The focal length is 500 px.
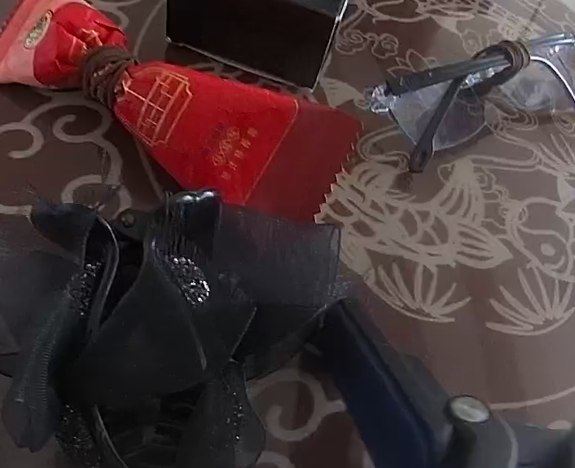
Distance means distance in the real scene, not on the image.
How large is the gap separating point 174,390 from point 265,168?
0.177ft

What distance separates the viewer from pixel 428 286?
14.8 cm

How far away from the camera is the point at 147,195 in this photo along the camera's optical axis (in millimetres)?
139

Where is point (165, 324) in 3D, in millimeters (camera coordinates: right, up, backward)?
(-22, -17, -90)

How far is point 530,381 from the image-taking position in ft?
0.460

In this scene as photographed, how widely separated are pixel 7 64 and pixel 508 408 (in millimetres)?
194

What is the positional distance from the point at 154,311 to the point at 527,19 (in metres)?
0.272

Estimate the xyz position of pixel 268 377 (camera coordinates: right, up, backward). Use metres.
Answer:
(-0.003, -0.036, -0.123)

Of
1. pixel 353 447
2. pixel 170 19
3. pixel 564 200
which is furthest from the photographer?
pixel 564 200

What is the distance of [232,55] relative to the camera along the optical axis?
6.67 inches

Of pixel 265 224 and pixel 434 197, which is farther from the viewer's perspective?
pixel 434 197

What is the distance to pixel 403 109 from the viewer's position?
0.183 metres

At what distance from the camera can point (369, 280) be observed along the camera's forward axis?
14.4 centimetres

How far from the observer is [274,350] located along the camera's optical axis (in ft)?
0.351

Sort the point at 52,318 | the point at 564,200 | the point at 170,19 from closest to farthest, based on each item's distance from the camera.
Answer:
the point at 52,318
the point at 170,19
the point at 564,200

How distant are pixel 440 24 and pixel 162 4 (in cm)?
13.3

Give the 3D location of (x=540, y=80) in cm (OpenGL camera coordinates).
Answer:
(13.2, 6.8, -22.1)

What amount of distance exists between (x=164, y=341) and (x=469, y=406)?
58 millimetres

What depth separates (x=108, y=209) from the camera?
13.4 cm

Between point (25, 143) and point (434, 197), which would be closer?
point (25, 143)

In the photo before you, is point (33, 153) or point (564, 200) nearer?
point (33, 153)

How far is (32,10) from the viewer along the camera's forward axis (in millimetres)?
144

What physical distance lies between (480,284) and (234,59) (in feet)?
0.375
